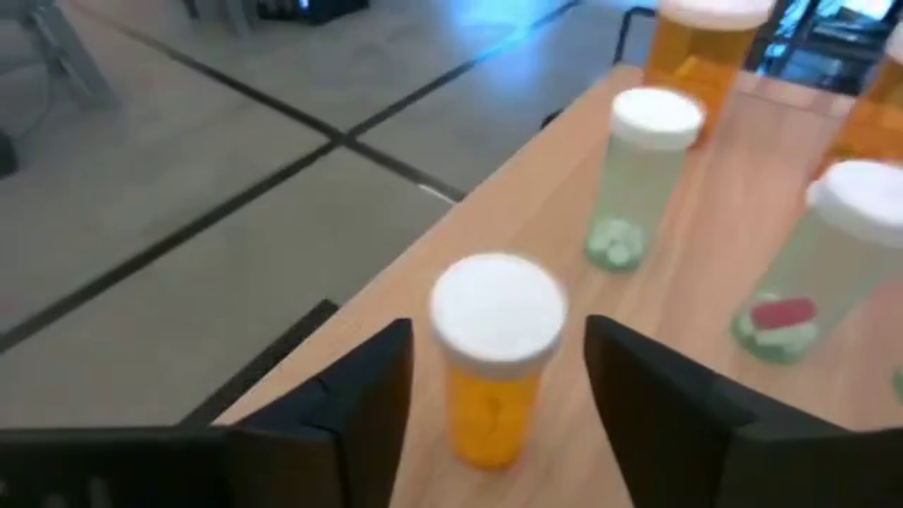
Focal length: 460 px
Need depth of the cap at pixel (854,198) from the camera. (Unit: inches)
4.3 inches
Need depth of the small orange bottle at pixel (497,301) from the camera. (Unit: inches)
3.4 inches
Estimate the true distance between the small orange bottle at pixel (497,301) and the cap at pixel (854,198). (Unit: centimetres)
9.3 centimetres
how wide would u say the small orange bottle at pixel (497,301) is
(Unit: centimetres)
2.0 centimetres
